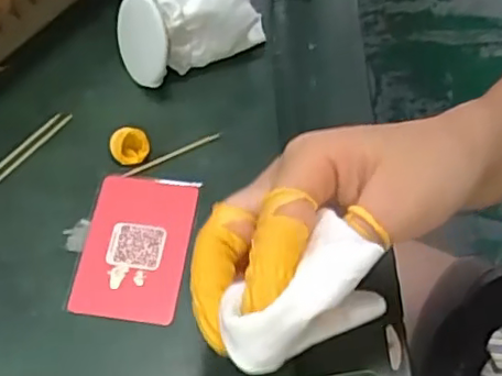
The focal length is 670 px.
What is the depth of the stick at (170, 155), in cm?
38.2
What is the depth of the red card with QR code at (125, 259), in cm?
35.4
